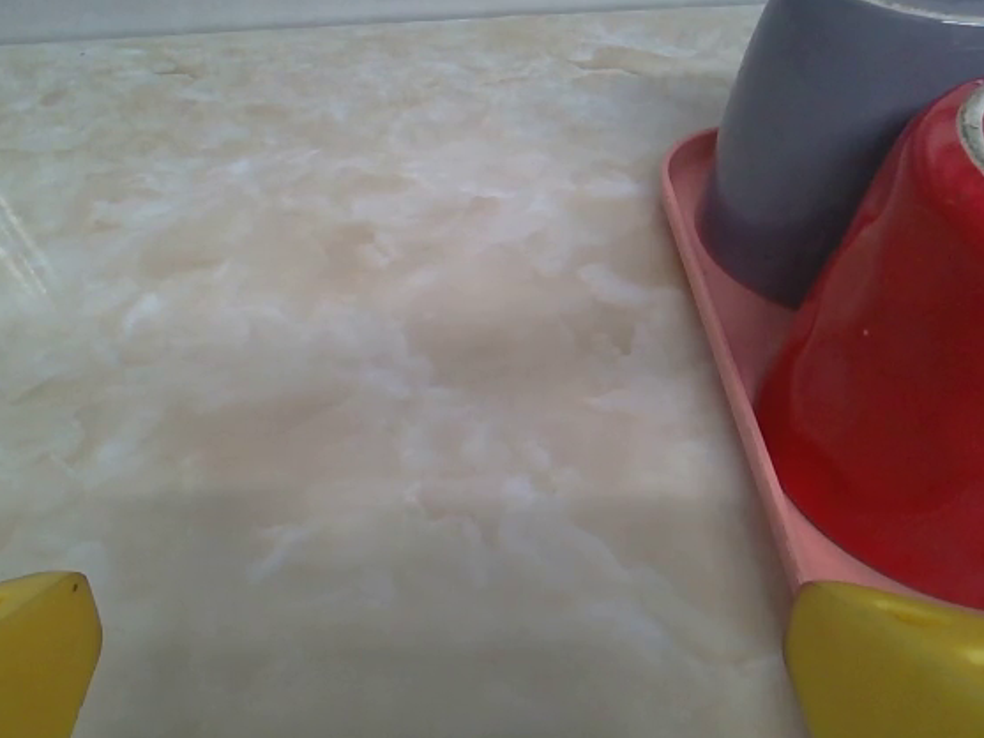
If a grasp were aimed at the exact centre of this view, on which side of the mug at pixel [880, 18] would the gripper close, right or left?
Left.

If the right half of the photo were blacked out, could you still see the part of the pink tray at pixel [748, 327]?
No.

